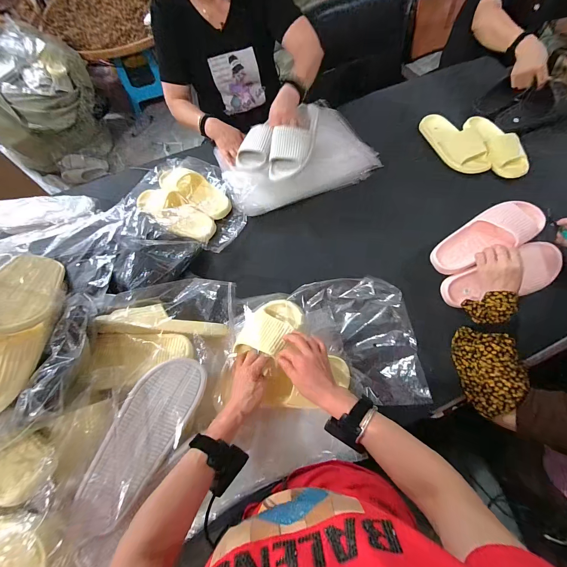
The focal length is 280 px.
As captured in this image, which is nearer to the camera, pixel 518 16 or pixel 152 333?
pixel 152 333

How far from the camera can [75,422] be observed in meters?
0.421

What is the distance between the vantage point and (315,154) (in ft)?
2.613

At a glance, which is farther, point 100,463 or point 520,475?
point 520,475

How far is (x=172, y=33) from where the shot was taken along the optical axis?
2.885 feet

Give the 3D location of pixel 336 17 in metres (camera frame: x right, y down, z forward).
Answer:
(0.216, -1.094, 1.151)

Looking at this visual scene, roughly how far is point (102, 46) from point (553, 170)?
2440mm

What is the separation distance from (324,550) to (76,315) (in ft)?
1.616

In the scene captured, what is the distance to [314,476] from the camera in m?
0.461

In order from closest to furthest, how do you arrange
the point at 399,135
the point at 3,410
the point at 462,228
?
the point at 3,410 → the point at 462,228 → the point at 399,135

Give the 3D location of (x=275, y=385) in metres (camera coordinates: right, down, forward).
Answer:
(-0.016, 0.212, 0.584)

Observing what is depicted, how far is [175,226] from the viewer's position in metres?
0.739

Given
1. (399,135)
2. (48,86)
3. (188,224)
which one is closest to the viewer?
(188,224)

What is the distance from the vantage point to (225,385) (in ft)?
1.745

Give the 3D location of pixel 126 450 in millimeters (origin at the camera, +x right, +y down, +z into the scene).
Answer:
(-245, 261, 436)

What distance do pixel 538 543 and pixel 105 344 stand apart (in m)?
1.138

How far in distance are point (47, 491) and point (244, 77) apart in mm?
1165

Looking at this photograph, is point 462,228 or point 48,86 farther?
point 48,86

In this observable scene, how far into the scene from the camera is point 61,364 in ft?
1.368

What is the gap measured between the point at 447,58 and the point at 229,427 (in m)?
1.847

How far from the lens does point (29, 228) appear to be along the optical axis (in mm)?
748

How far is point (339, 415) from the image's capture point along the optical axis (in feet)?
1.415

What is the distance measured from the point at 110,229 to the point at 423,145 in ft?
3.232
